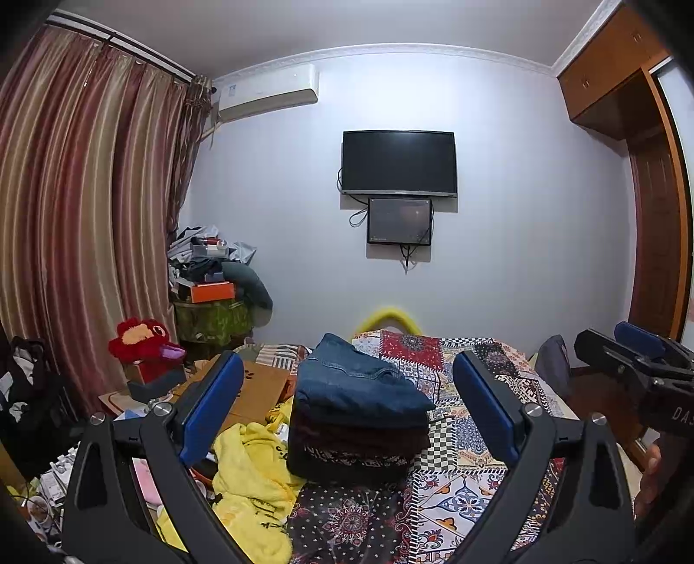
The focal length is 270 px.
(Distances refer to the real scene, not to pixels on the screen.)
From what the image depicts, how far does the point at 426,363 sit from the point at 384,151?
1.285m

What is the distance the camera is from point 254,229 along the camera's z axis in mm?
1853

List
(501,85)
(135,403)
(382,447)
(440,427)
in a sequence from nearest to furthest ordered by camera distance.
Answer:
(382,447)
(440,427)
(135,403)
(501,85)

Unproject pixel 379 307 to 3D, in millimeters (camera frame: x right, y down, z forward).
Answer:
(213, 182, 1748)

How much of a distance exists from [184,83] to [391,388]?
8.409 feet

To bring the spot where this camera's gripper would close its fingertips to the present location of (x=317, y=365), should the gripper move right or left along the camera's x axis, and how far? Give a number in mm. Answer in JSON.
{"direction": "left", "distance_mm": 58}

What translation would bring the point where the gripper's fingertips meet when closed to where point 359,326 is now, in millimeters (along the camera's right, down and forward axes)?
(84, 276, 1661)

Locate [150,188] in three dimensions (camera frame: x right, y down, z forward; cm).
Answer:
(-133.2, -62.3, 136.4)

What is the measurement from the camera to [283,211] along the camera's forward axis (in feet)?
5.884

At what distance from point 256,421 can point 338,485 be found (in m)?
0.355

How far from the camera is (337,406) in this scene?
39.4cm

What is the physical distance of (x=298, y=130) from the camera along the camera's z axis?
1689 millimetres

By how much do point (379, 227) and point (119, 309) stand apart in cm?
170.4

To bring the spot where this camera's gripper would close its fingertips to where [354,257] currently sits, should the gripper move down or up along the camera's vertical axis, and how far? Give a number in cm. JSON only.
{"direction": "up", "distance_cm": 18.6}

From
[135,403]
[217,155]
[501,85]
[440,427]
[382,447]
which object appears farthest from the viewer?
[217,155]

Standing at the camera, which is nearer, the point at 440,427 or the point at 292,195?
the point at 440,427

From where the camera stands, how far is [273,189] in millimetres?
1786

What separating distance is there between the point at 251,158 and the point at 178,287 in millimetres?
1085

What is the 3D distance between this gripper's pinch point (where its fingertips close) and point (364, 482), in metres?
0.478

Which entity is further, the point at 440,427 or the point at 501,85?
the point at 501,85

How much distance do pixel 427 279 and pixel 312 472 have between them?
1417 millimetres

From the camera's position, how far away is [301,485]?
41.8 centimetres

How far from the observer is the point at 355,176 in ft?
5.234

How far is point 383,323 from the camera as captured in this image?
173.5 cm

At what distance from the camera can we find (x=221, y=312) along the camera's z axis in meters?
1.520

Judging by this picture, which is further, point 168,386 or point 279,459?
point 168,386

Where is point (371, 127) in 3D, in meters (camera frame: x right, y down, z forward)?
(0.159, -1.030, 1.586)
